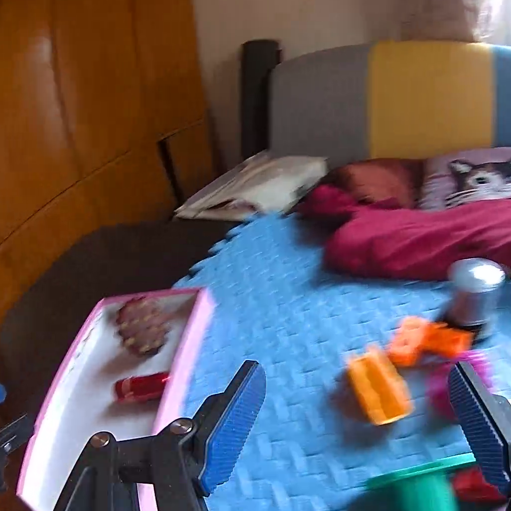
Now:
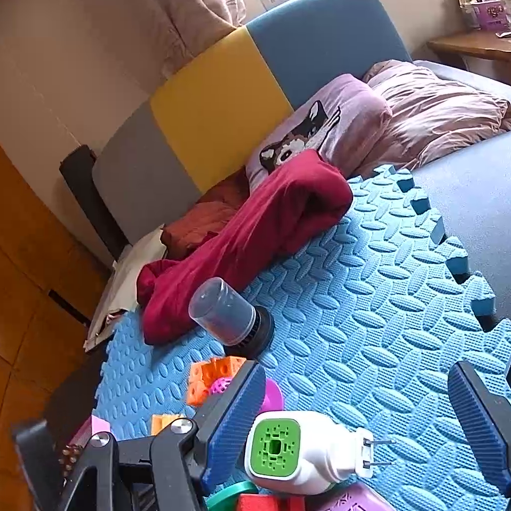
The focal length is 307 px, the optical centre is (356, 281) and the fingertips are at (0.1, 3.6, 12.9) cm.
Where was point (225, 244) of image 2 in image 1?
[463, 231]
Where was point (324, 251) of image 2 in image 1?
out of view
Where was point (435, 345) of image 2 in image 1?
out of view
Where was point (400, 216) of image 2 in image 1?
out of view
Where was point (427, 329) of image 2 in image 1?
out of view
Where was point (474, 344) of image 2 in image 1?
out of view
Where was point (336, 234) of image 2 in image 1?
out of view
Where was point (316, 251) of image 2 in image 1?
out of view
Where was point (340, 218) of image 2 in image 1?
out of view
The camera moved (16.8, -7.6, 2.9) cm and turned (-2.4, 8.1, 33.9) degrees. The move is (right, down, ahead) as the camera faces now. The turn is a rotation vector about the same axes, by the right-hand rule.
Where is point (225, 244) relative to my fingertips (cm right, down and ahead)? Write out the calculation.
Match in image 1: (463, 231)
Lens distortion: too large to triangulate
Depth ≈ 32.3 cm
Right of the camera ≈ -14.7 cm
Down from the camera ≈ -4.1 cm
From the fingertips = (right, down, depth) − fingertips = (-14.7, -4.1, 32.3) − (0.1, 3.6, 12.9) = (-14.8, -7.7, 19.4) cm
Between the fingers? no
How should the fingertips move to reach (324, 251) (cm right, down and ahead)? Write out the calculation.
Match in image 1: out of view, so can't triangulate
Depth ≈ 30.8 cm
Right of the camera = (x − centre x) × depth ÷ focal length = (324 − 356) × 30.8 ÷ 307 = -3.2 cm
Down from the camera = (y − centre y) × depth ÷ focal length = (251 − 281) × 30.8 ÷ 307 = -3.0 cm
From the fingertips = (right, down, depth) − fingertips = (-3.2, -3.0, 30.8) − (0.1, 3.6, 12.9) = (-3.3, -6.6, 17.9) cm
Between the fingers? no
